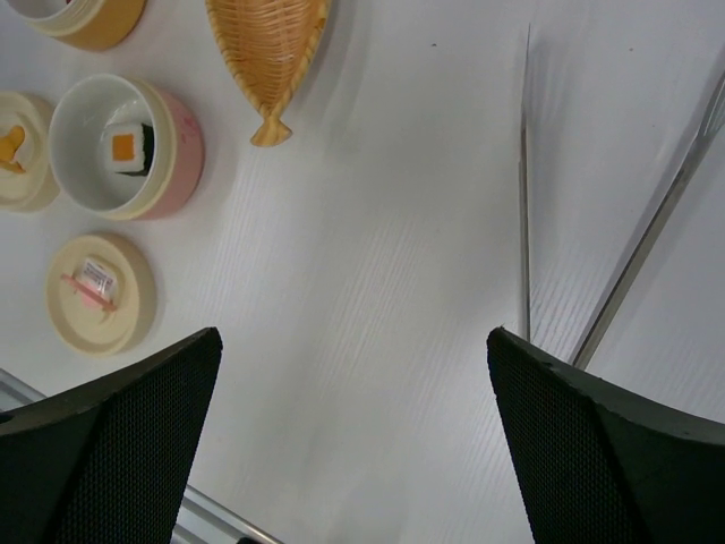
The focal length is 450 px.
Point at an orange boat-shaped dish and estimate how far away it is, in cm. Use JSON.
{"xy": [267, 39], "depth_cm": 35.1}
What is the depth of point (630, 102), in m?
0.291
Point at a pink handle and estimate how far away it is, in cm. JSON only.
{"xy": [66, 278], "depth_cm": 40.3}
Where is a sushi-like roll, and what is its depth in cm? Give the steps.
Position in the image: (127, 142)
Endpoints: (128, 124), (128, 175)
Size in the image = 175 - 124 = 51 px
True size ≈ 4.1 cm
Depth = focal length × true size / size in the image = 450 × 4.1 / 51 = 36.2 cm
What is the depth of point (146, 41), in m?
0.392
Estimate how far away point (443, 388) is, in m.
0.340
